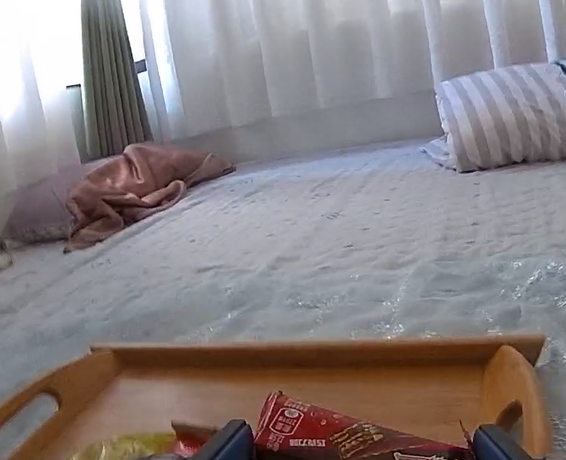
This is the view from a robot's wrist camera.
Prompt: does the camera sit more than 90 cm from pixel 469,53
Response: yes

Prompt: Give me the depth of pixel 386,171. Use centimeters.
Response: 118.7 cm, roughly.

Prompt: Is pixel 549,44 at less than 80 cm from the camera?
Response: no

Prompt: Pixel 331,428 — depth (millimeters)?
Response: About 136 mm.

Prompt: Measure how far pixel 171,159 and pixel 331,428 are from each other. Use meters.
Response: It comes to 1.460 m.

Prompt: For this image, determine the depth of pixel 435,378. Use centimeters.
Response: Close to 32.6 cm.

